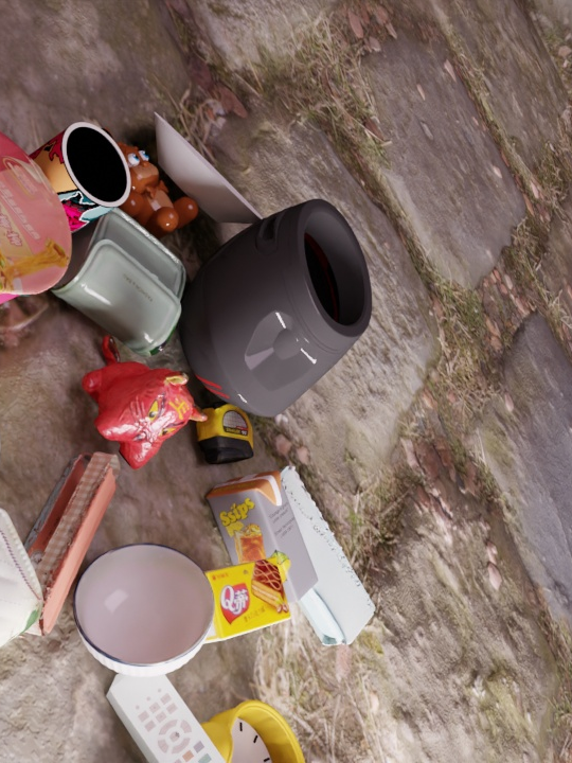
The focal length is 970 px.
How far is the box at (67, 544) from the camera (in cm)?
82.4
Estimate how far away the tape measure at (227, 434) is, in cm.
101.0
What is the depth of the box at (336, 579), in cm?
105.1
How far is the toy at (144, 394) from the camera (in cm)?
90.1
